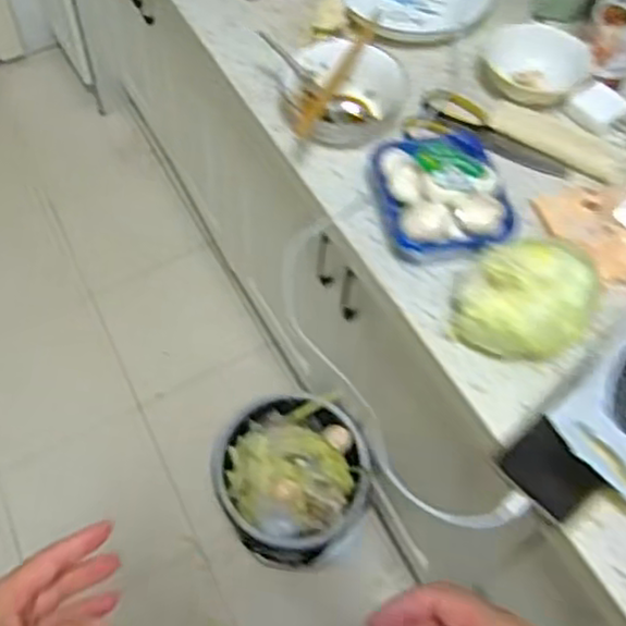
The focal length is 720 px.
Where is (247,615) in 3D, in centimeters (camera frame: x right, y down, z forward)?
(-12.3, 51.6, 135.3)

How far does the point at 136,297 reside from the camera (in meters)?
1.70

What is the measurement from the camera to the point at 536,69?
0.89 m

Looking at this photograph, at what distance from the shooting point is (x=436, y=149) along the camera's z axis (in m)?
0.75

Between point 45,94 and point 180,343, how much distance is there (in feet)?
2.99

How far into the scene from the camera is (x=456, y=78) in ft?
3.08

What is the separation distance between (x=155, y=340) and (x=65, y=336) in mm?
211

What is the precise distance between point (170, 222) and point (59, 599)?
1.41m

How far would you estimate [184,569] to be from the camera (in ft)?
4.53

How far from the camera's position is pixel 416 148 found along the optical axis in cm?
75.5

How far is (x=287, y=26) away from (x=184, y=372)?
84.4 cm

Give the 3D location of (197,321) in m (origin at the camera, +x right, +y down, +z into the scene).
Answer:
(-0.269, 0.014, 1.654)

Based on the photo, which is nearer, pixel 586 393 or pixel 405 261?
pixel 586 393

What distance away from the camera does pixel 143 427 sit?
1512mm

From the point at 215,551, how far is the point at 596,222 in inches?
37.18

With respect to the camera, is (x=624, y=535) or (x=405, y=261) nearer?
(x=624, y=535)

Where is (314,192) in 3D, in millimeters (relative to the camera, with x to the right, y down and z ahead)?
(-1, -140, 811)

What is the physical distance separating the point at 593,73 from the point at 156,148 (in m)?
1.19

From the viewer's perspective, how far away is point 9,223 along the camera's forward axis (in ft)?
5.87

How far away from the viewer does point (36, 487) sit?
1.44 meters
